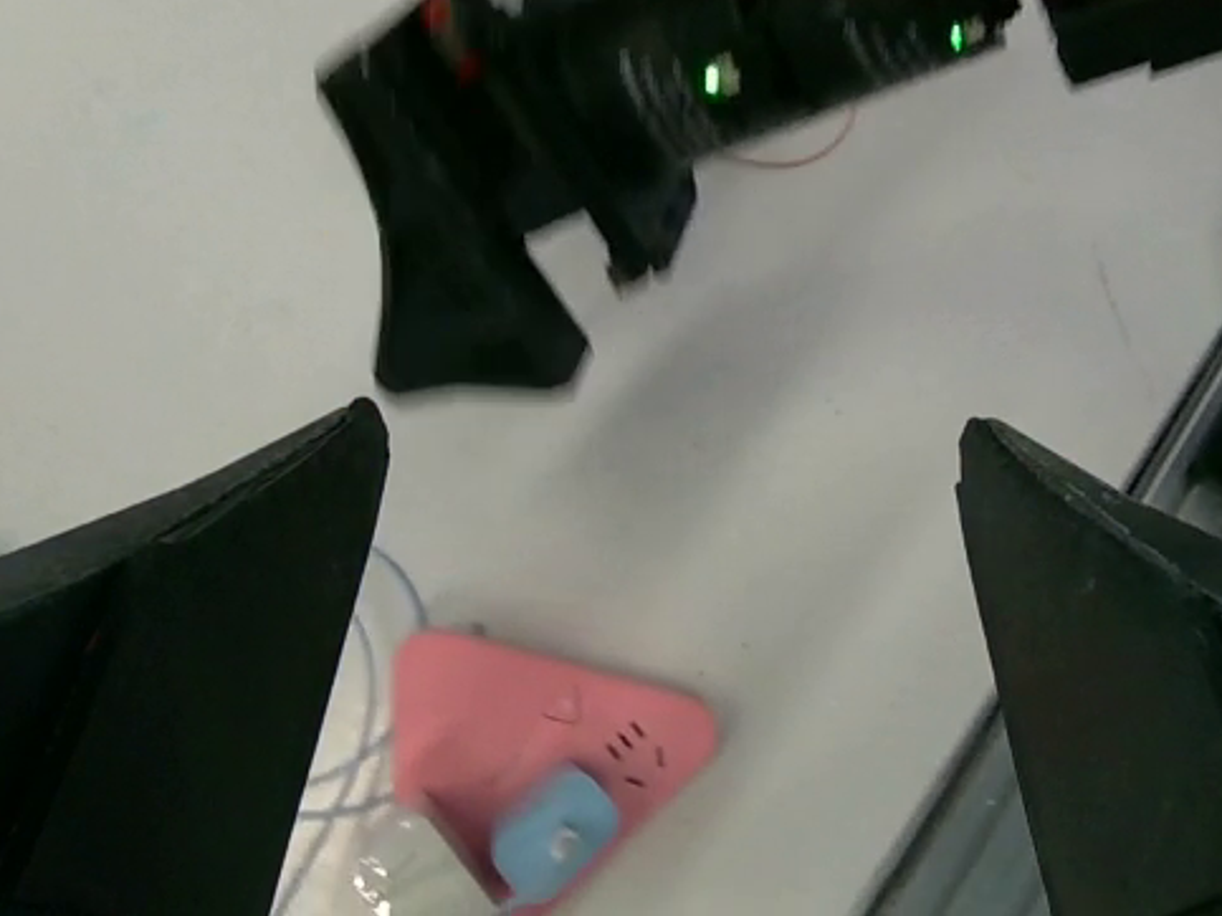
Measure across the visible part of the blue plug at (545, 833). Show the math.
Physical size: about 3.0 cm
Edge pixels: (521, 805), (579, 872)
Size in the image = sqrt((579 - 521)^2 + (872 - 805)^2) = 89 px
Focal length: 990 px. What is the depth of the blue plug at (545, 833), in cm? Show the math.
Distance = focal length * physical size / size in the image = 990 * 3.0 / 89 = 33.4 cm
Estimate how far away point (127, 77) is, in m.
0.540
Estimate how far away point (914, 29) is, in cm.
22.7
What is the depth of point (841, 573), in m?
0.476
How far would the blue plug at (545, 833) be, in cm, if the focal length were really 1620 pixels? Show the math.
Distance = focal length * physical size / size in the image = 1620 * 3.0 / 89 = 54.6 cm
